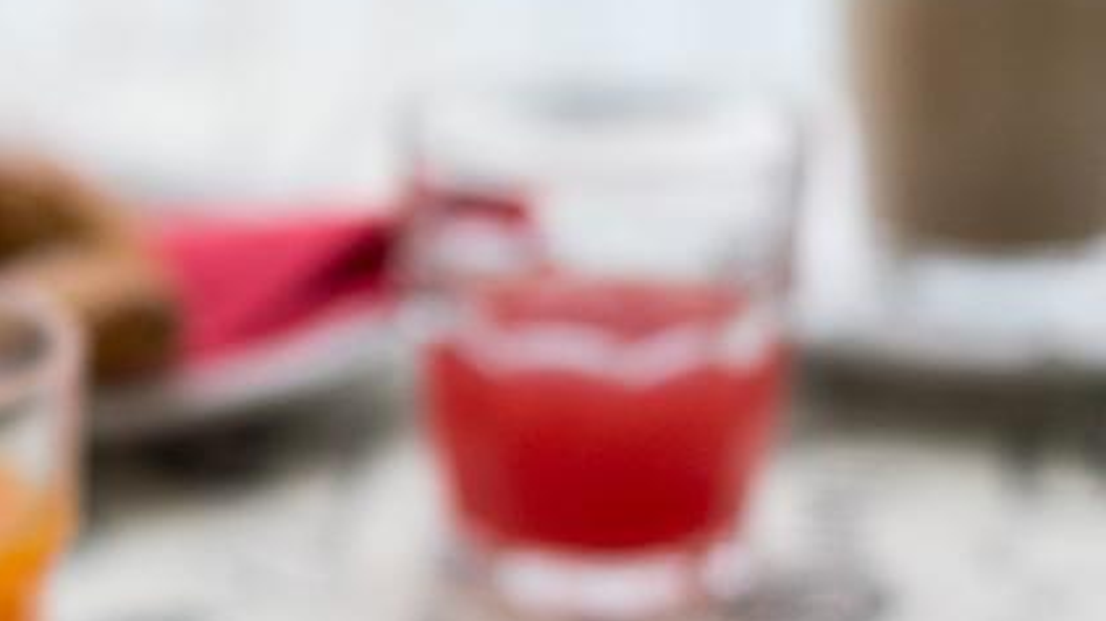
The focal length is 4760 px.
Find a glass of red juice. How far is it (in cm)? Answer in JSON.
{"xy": [604, 334], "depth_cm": 90.8}
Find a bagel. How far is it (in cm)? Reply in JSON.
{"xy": [11, 239], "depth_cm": 98.6}
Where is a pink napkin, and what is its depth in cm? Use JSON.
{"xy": [195, 244], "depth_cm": 99.9}
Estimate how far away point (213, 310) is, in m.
0.989
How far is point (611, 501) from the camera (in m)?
0.896
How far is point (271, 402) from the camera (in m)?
0.960
